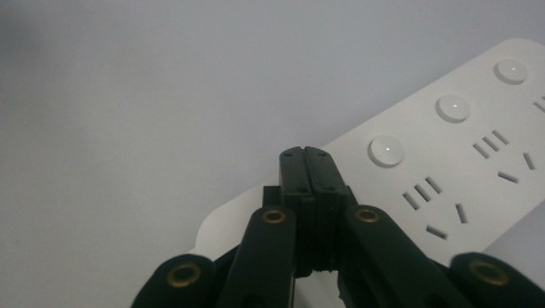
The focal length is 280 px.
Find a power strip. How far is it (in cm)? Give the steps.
Location: (440, 162)
Edge pixels: (427, 86), (509, 226)
Span in the image = √((509 - 427)² + (226 - 86)²) = 162 px
Physical span ≈ 7.1 cm
Depth = focal length · physical span / span in the image = 280 · 7.1 / 162 = 12.3 cm
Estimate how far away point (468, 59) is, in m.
0.193
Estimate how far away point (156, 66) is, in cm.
18.7
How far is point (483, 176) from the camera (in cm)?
11.7
